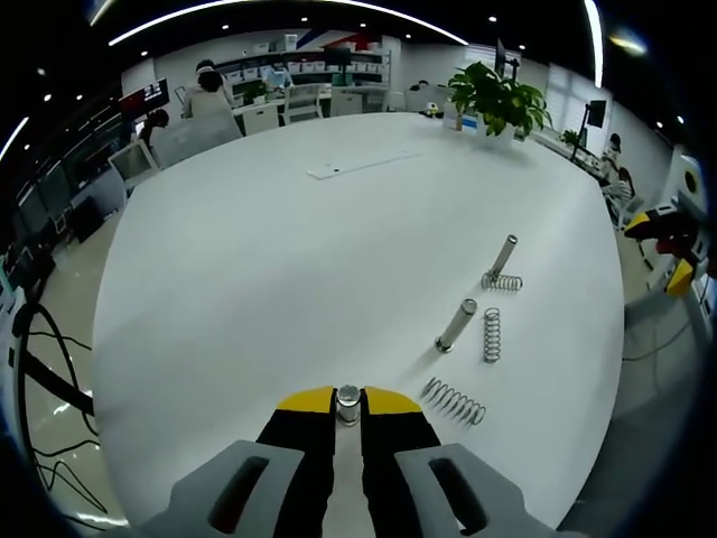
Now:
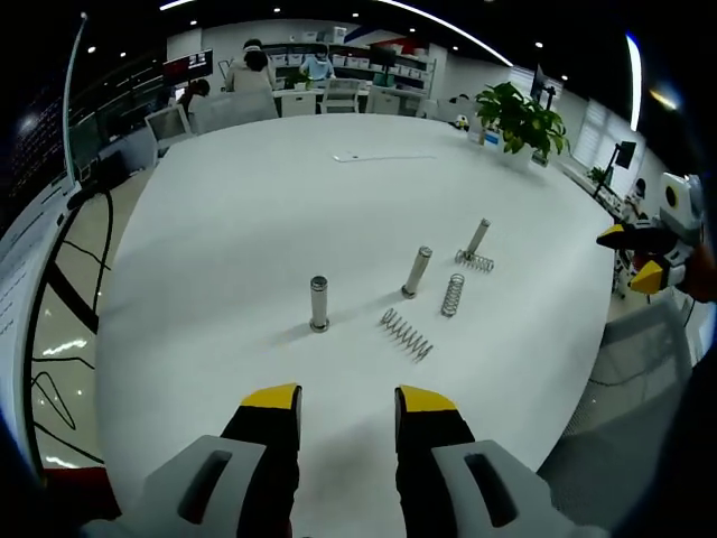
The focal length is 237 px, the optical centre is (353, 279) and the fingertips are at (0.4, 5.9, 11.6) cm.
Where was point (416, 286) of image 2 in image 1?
[453, 340]
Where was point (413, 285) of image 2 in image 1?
[451, 339]
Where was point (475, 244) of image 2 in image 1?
[501, 264]
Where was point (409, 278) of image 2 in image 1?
[445, 333]
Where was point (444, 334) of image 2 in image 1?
[492, 389]
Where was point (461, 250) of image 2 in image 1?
[485, 273]
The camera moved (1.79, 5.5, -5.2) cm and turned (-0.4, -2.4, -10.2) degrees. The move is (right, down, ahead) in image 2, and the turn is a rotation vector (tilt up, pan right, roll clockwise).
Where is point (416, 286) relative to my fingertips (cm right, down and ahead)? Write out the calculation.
In image 1: (453, 340)
Lens distortion: too large to triangulate
Estimated depth: about 22.3 cm
Right of the camera = (x - centre x) * depth / focal length = (416 - 353) * 22.3 / 237 = 5.9 cm
Down from the camera = (y - centre y) * depth / focal length = (286 - 279) * 22.3 / 237 = 0.7 cm
Offset = (right, down, depth) - fingertips = (5.9, 0.7, 22.3) - (0.4, 5.9, 11.6) = (5.5, -5.2, 10.7) cm
Is that point where the fingertips would close? no
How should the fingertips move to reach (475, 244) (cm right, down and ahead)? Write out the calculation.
In image 1: (501, 264)
Lens distortion: too large to triangulate
Estimated depth: about 26.5 cm
Right of the camera: about 15.2 cm
Down from the camera: about -4.3 cm
Offset = (right, down, depth) - fingertips = (15.2, -4.3, 26.5) - (0.4, 5.9, 11.6) = (14.8, -10.2, 14.9) cm
Is that point where the fingertips would close? no
